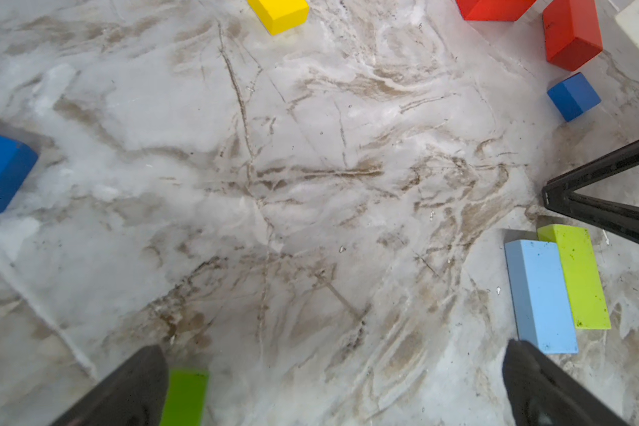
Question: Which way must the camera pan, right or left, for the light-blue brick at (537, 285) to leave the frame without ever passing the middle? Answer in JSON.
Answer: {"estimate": "left"}

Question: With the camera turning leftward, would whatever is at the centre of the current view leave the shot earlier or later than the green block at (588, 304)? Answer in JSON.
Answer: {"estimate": "later"}

